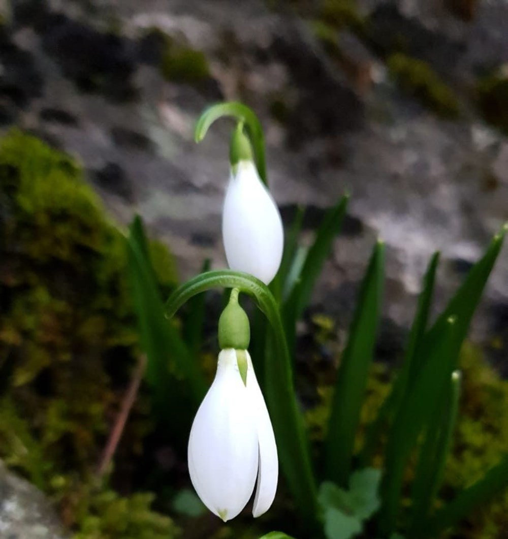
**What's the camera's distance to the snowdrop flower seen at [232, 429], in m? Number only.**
0.109

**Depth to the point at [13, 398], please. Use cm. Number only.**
16.1

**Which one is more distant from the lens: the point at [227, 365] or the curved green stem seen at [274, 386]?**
curved green stem seen at [274, 386]

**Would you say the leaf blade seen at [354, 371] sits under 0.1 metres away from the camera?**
no

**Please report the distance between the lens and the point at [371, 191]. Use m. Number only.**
0.214

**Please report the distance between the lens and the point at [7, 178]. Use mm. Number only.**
171

